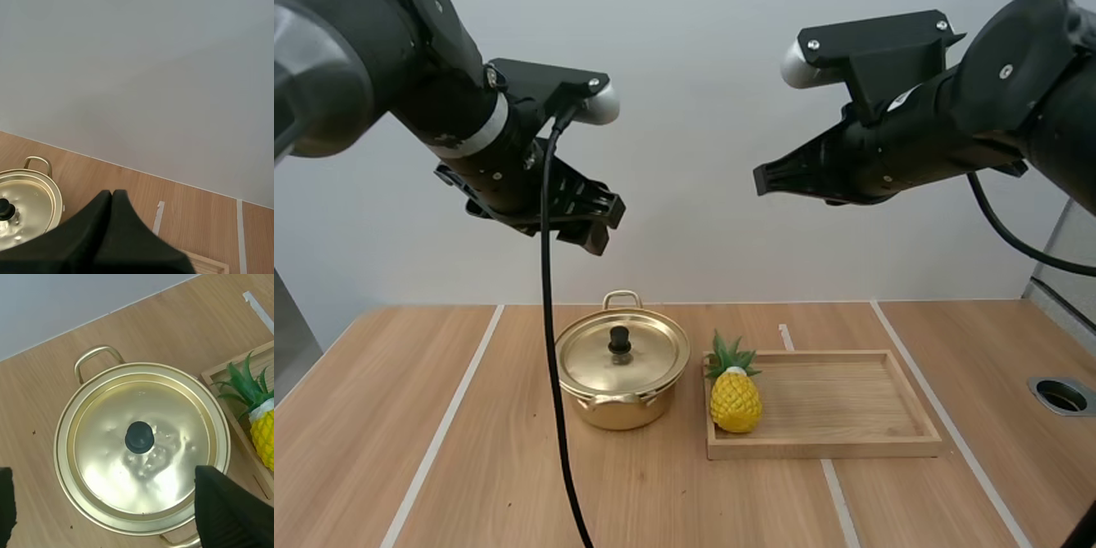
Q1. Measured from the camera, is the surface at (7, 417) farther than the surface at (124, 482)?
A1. Yes.

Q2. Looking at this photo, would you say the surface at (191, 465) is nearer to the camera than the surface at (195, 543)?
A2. No.

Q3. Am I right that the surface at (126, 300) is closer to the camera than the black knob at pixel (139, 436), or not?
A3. No.

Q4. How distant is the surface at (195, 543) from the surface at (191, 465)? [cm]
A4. Around 7.0 cm.

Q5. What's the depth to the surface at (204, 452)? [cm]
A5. Around 31.0 cm.

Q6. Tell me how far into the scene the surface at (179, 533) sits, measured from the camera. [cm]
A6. Around 35.3 cm.

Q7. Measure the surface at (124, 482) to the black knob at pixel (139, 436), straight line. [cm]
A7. Around 4.9 cm.

